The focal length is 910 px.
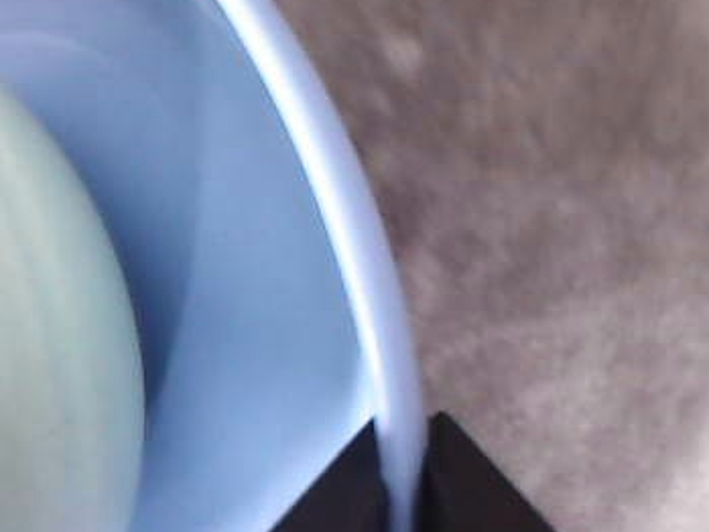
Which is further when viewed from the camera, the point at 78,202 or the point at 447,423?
the point at 78,202

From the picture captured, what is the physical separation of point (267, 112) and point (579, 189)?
5.4 cm

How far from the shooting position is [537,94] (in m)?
0.154

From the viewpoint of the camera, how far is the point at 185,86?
147 mm

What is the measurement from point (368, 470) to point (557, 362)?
0.204 feet

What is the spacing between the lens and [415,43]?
0.165 meters

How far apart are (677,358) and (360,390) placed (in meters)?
0.053

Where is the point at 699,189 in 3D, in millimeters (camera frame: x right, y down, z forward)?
(54, -12, 141)

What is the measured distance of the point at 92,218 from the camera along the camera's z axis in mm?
142

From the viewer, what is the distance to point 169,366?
0.161 metres

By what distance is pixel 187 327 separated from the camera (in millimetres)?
157

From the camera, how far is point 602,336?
0.152 m

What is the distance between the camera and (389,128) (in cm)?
17.0

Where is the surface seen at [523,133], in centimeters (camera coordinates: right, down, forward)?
(2.9, -2.3, 15.6)

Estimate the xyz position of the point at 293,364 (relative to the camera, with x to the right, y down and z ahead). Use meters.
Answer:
(-0.009, 0.015, 0.143)

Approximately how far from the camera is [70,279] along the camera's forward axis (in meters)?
0.127

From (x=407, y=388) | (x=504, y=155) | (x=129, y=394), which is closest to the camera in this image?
(x=407, y=388)

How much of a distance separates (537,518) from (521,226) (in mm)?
74

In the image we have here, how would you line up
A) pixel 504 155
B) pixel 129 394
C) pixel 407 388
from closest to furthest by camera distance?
pixel 407 388
pixel 129 394
pixel 504 155

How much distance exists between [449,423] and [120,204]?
7.5 centimetres

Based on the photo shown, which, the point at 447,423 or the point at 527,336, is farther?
the point at 527,336

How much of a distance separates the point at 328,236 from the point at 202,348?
0.117ft

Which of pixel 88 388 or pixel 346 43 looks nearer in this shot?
pixel 88 388
